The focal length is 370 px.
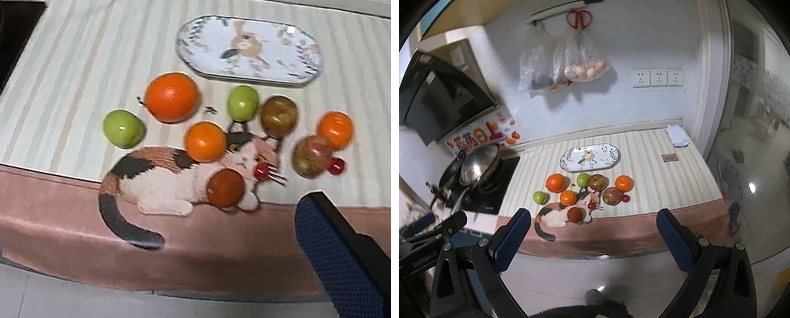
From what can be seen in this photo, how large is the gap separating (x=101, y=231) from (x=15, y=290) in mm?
868

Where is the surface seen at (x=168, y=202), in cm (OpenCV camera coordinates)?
(-3.6, 6.2, 52.6)

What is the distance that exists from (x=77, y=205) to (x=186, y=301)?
791 millimetres

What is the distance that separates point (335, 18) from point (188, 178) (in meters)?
0.507

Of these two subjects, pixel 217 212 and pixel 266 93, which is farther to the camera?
pixel 266 93

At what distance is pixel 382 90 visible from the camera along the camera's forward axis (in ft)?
2.137

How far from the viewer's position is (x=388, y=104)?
636mm

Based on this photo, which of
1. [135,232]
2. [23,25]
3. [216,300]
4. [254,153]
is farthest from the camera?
[216,300]

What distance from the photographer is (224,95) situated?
2.041ft

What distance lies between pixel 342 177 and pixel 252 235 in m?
0.176

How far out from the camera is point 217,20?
68.4cm

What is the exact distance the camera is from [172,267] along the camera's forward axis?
0.532 meters

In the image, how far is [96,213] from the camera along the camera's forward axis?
20.01 inches

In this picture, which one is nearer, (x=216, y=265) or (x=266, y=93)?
(x=216, y=265)

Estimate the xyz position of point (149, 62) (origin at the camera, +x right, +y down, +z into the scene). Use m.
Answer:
(-0.083, -0.173, 0.649)

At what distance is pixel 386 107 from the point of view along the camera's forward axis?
63.2 cm

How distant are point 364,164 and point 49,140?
0.513 metres

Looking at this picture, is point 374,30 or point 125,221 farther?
point 374,30

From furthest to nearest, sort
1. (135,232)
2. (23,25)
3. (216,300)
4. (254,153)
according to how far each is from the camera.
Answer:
(216,300) → (23,25) → (254,153) → (135,232)

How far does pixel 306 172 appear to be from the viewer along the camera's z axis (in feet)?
1.762

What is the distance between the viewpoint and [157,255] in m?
0.502

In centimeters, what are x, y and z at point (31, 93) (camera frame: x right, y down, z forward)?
(-28.9, -11.0, 60.1)

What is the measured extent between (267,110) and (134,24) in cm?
33.2
